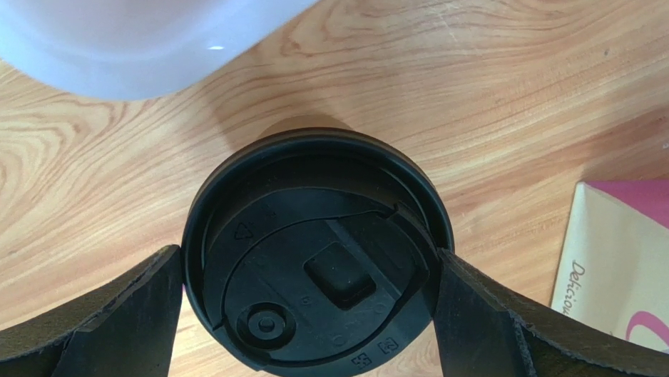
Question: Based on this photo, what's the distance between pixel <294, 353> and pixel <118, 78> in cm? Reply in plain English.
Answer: The distance is about 9.5 centimetres.

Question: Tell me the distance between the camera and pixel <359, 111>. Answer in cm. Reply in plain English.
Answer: Pixel <359, 111> sits about 22.6 centimetres away.

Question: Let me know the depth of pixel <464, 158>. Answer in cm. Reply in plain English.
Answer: The depth is 24.2 centimetres.

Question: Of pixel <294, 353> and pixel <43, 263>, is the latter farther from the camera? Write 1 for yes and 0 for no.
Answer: 1

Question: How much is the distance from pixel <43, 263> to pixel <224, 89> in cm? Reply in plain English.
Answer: Roughly 13.9 centimetres.

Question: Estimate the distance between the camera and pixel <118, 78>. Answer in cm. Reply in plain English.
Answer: Depth: 10.9 centimetres.

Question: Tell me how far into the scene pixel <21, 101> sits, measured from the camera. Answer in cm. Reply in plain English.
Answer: I'd say 20.7 centimetres.

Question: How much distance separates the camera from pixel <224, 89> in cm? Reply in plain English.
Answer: 21.5 centimetres, roughly.

